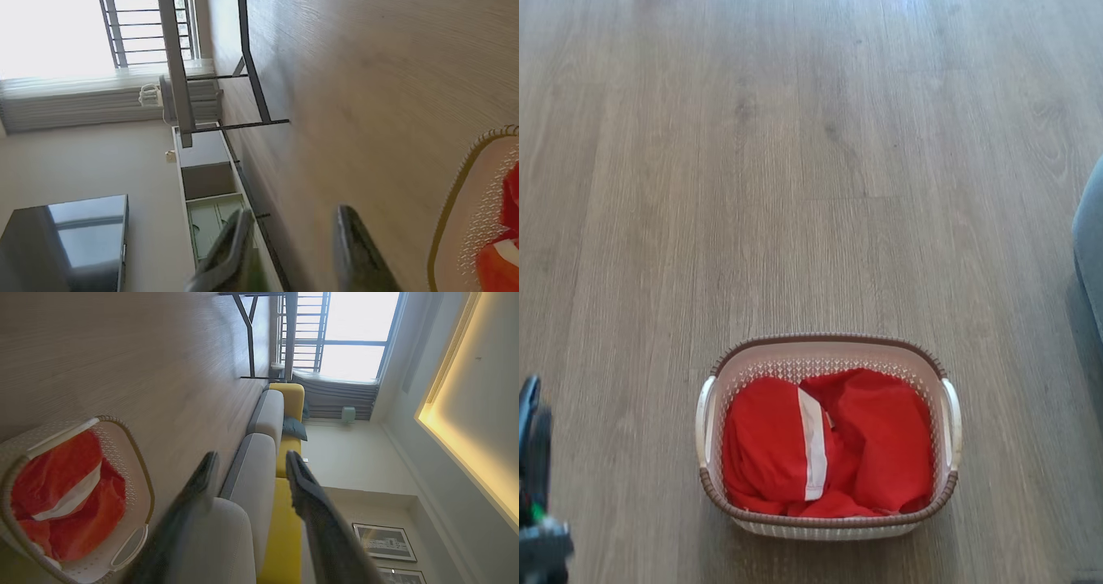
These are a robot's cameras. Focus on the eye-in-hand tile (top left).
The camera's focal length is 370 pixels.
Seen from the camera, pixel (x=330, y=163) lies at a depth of 121 centimetres.
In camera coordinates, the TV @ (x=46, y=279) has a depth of 197 centimetres.
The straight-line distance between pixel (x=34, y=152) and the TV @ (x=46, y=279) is 162 centimetres.
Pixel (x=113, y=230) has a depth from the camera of 228 centimetres.
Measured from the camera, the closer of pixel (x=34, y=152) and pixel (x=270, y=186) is pixel (x=270, y=186).
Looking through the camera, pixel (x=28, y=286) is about 193 centimetres away.
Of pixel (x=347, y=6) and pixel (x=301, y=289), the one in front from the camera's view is pixel (x=347, y=6).
